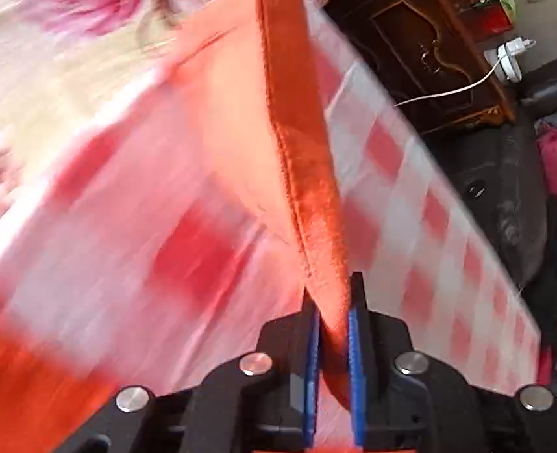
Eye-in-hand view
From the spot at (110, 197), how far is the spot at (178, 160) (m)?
0.053 m
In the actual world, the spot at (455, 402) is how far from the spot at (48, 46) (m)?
0.398 m
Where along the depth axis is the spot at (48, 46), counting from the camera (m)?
0.303 m
